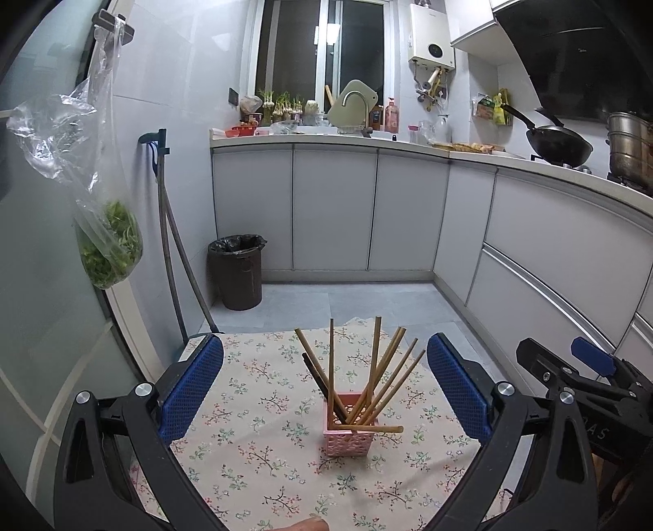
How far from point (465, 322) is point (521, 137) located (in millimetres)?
1185

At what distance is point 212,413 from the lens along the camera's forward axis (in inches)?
14.93

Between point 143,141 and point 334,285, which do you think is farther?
point 334,285

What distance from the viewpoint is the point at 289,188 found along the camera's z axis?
1148 mm

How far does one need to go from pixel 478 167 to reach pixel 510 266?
458 mm

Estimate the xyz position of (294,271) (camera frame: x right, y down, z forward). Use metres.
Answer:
(-0.173, 0.028, 1.341)

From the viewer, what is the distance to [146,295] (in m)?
0.587

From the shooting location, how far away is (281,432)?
36.5 cm

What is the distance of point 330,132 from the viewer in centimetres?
149.2

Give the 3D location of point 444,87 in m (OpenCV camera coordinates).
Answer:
(0.872, -1.322, 1.357)

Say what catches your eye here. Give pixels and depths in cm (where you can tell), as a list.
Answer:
- dark lined waste bin (237, 271): 103.9 cm
- cream floral-print tablecloth (253, 441): 33.9 cm
- black wok (559, 143)
- pink perforated plastic utensil holder (350, 425)
- mop handle (167, 253): 59.5 cm

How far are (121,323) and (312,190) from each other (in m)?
0.994

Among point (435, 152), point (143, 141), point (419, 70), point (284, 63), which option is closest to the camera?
point (143, 141)

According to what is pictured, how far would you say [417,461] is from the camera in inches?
11.99

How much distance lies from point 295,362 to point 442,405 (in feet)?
1.073

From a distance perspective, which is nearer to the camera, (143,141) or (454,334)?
(143,141)

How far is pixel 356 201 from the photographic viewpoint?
1.200m

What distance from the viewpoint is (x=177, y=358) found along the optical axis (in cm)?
74.2
